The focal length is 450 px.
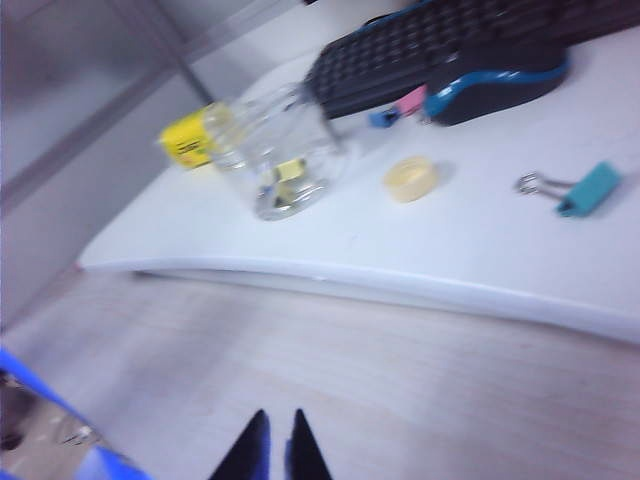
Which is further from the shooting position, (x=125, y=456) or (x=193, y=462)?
(x=125, y=456)

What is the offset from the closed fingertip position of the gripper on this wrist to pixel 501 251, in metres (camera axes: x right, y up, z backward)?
(0.092, 0.031, -0.121)

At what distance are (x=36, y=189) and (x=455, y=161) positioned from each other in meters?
0.752

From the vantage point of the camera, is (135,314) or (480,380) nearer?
(480,380)

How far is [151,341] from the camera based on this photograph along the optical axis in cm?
46.2

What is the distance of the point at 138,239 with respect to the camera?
0.530 m

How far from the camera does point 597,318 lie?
17.2 cm

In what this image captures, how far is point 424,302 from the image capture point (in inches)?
10.50

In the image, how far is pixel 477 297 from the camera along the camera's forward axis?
8.30 inches

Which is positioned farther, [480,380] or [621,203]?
[480,380]

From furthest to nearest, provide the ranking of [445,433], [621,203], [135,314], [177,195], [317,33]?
[317,33], [177,195], [135,314], [445,433], [621,203]

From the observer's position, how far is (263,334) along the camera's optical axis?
14.62 inches

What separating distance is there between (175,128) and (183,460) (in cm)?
40.5

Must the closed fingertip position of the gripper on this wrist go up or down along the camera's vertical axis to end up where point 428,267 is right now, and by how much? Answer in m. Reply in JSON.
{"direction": "up", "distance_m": 0.022}

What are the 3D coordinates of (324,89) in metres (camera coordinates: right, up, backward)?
(-0.001, 0.157, -0.481)

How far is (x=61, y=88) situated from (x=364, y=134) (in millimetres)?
685

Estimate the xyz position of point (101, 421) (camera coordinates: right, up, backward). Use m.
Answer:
(-0.200, -0.163, -0.408)

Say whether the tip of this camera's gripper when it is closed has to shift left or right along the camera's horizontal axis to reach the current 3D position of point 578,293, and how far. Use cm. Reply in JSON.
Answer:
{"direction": "right", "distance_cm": 10.8}

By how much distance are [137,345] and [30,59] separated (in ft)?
2.006

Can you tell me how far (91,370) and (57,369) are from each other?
0.082 m

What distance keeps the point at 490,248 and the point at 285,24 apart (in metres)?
0.647

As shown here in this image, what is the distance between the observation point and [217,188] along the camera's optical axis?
0.509 metres

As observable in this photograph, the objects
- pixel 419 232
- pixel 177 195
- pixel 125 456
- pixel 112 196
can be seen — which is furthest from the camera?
pixel 112 196

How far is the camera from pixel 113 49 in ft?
2.910

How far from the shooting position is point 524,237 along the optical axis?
215 mm

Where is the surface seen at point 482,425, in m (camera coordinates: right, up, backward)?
(0.077, -0.092, -0.224)

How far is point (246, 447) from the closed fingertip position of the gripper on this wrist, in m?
0.015
